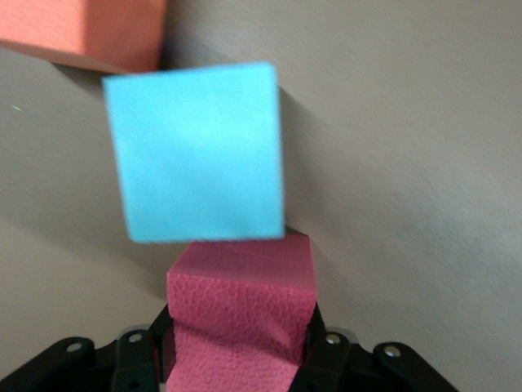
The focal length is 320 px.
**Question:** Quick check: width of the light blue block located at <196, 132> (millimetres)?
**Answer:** 60 millimetres.

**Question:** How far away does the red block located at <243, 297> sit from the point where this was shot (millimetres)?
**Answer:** 121 millimetres.

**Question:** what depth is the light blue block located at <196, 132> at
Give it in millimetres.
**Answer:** 110 millimetres.

